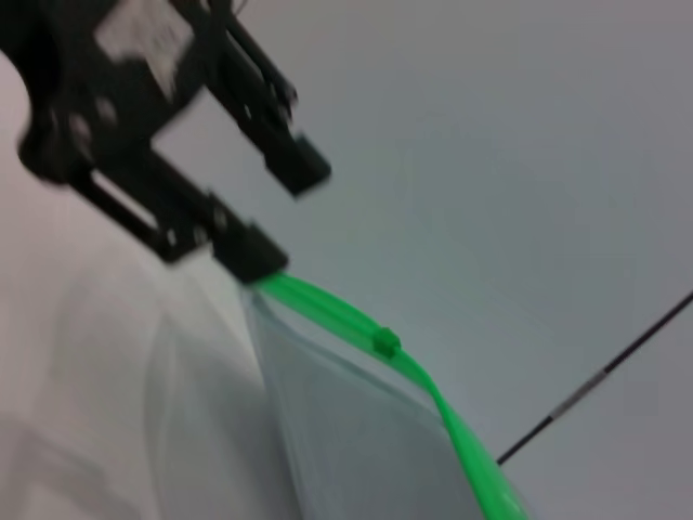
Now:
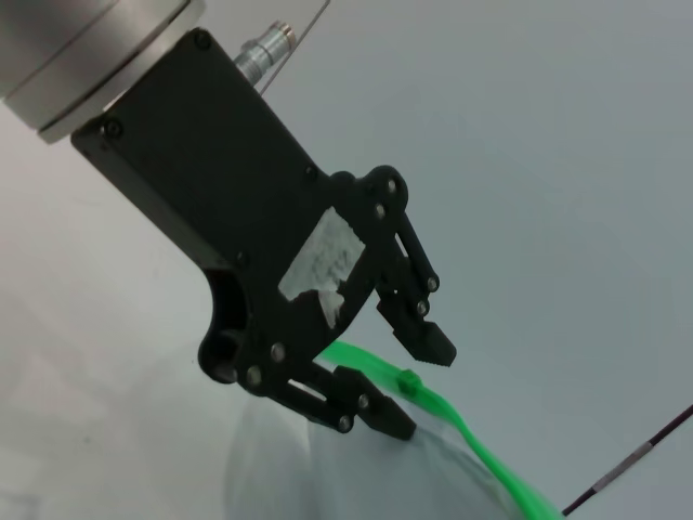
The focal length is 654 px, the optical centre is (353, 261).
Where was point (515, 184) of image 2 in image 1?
[473, 123]
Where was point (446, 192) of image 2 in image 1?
[405, 132]
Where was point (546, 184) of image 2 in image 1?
[502, 122]
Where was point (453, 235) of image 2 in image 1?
[411, 175]
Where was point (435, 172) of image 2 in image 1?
[394, 112]
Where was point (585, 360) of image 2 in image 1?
[538, 294]
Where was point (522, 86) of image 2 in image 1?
[479, 22]
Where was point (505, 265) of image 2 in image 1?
[462, 204]
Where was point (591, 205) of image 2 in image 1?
[546, 142]
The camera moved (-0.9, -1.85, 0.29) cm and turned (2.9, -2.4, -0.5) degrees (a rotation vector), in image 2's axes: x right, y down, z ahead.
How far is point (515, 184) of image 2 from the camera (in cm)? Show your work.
Match in image 1: (473, 123)
Lens distortion: small
Without the rotation = (473, 123) rotated by (-2.9, 2.4, 0.5) degrees = (501, 157)
Shift in y = 157 - 184 = -27 px
Pixels from centre = 157 - 261 = -104 px
Depth = (focal length * move down - pixels from centre * move ahead) / shift = (654 * (-1.85) - (-104) * 0.29) / (-27) = (-1209.9 - (-30.16)) / (-27) = -1179.74 / (-27) = 43.7 cm
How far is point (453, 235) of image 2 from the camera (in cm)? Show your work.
Match in image 1: (411, 175)
Lens distortion: small
Without the rotation = (411, 175) rotated by (-2.9, 2.4, 0.5) degrees = (439, 209)
Shift in y = 209 - 235 = -26 px
Pixels from centre = 209 - 261 = -52 px
Depth = (focal length * move down - pixels from centre * move ahead) / shift = (654 * (-1.85) - (-52) * 0.29) / (-26) = (-1209.9 - (-15.08)) / (-26) = -1194.82 / (-26) = 46.0 cm
